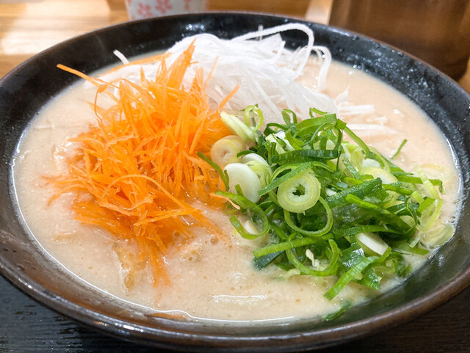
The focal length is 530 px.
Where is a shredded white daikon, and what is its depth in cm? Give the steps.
Location: (256, 72)
Edge pixels: (115, 52), (373, 107)
Span in pixels = sqrt((373 - 115)**2 + (107 - 52)**2) = 264 px
True span ~ 11.7 cm
Depth = focal length * true span / span in pixels = 530 * 11.7 / 264 = 23.5 cm
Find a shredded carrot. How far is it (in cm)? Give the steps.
Location: (148, 159)
Edge pixels: (126, 238), (188, 47)
Span in pixels = sqrt((188 - 126)**2 + (238 - 47)**2) = 201 px
True span ~ 7.3 cm
Depth = focal length * true span / span in pixels = 530 * 7.3 / 201 = 19.2 cm
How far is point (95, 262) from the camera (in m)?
0.181
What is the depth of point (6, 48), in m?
0.324
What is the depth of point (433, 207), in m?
0.183
